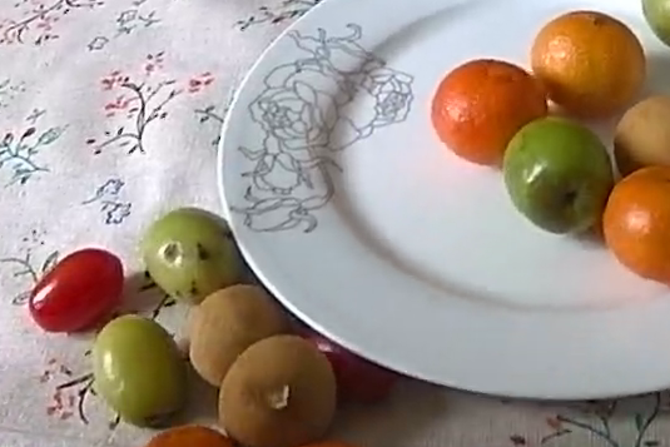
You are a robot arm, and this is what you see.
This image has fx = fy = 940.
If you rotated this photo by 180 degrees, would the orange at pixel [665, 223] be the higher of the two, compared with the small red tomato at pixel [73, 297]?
no
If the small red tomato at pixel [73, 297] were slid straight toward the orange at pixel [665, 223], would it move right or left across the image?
right
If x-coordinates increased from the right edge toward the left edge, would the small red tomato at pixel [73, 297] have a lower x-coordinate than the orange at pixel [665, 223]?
no
